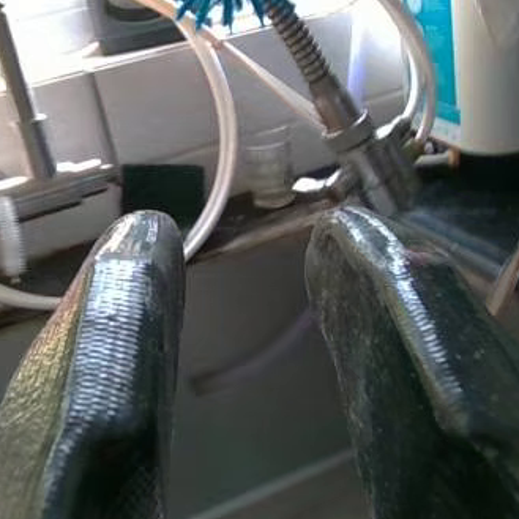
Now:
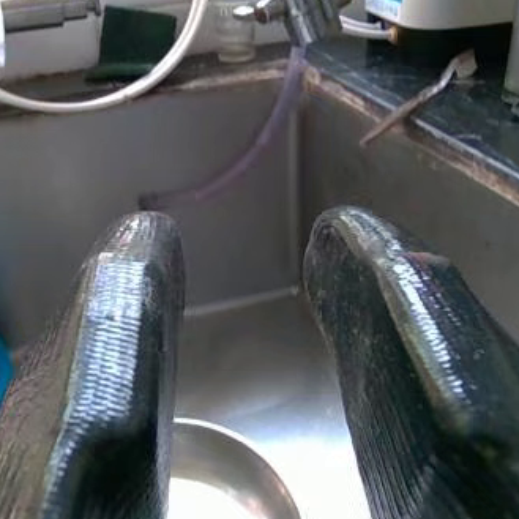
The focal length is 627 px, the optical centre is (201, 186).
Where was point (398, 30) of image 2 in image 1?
[459, 154]
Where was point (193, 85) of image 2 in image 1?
[235, 245]
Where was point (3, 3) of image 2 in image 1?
[12, 193]
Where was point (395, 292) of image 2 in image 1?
on the gripper
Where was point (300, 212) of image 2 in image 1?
hidden
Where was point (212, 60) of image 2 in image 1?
[249, 209]
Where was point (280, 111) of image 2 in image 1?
hidden
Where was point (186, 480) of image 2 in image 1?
out of view
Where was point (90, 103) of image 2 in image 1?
hidden
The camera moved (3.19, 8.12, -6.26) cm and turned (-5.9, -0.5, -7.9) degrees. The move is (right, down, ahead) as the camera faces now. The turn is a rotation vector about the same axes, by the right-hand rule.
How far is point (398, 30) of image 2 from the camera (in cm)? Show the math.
Same point in image 1: (459, 154)
Lens distortion: small
Corrected for the turn = (459, 154) rotated by (5.9, 0.5, 7.9) degrees = (474, 125)
Parallax in y = 125 − 30 = 95 px
Pixels from centre = 125 − 186 = -61 px
Depth = (focal length × move down − pixels from centre × move ahead) / parallax = (627 × 8.12 − (-61) × (-6.26)) / 95 = (5091.24 − 381.86) / 95 = 4709.38 / 95 = 49.6 cm
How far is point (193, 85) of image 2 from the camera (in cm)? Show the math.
Same point in image 1: (235, 245)
Lens distortion: small
Corrected for the turn = (235, 245) rotated by (5.9, 0.5, 7.9) degrees = (236, 185)
Parallax in y = 185 − 85 = 100 px
Pixels from centre = 185 − 186 = -1 px
Depth = (focal length × move down − pixels from centre × move ahead) / parallax = (627 × 8.12 − (-1) × (-6.26)) / 100 = (5091.24 − 6.26) / 100 = 5084.98 / 100 = 50.8 cm
